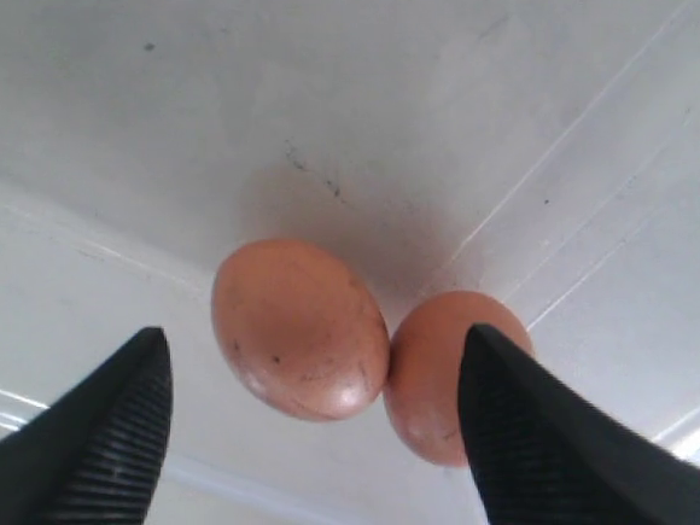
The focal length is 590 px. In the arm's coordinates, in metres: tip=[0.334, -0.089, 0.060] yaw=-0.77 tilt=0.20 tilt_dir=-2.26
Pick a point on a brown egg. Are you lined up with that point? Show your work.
Brown egg: pixel (426, 346)
Where the gripper would land: (314, 284)
Offset right in the image ≈ 0.029 m
Offset up in the image ≈ -0.019 m
Image right, in the arm's axes = (cos(yaw), sin(yaw)) = (cos(-0.77), sin(-0.77)) = (0.718, -0.696)
Image up, in the arm's axes = (-sin(yaw), cos(yaw)) = (0.696, 0.718)
Move = offset right × image right + offset up × image up = 0.029 × (0.718, -0.696) + (-0.019) × (0.696, 0.718) = (0.008, -0.034) m
Target = tip + move = (0.334, -0.089) + (0.008, -0.034) = (0.342, -0.123) m
Distance to move = √(0.008² + (-0.034)²) = 0.035 m
Lined up (within 0.02 m)? 0.035 ≥ 0.02, so no
